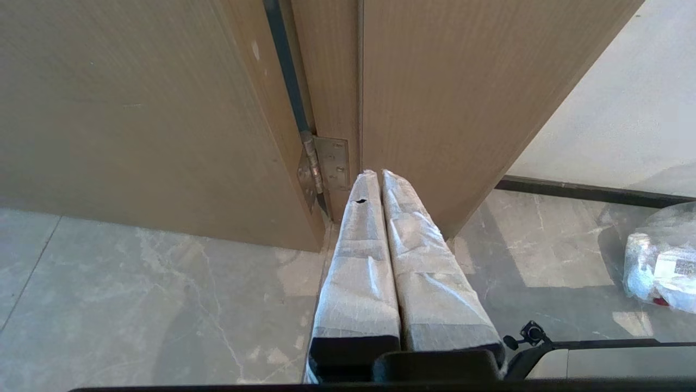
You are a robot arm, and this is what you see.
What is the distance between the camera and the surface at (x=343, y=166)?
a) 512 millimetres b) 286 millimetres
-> a
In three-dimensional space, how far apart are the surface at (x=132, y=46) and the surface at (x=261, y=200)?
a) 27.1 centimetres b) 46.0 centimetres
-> a
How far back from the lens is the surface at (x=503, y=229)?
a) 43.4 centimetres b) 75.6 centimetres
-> b
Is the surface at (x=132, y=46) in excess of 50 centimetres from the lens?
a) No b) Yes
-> a
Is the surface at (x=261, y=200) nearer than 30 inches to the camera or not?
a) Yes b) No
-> a
